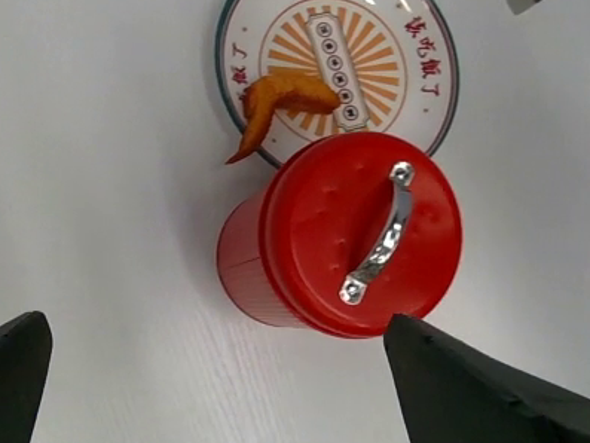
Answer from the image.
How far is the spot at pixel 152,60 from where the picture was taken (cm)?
43.7
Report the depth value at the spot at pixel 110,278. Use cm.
40.5
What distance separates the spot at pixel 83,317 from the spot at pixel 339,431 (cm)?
21.1
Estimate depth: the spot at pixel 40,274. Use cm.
39.0
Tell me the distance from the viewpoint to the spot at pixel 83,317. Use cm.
39.5
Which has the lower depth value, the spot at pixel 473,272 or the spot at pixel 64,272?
spot at pixel 64,272
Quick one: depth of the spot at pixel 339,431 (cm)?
44.0
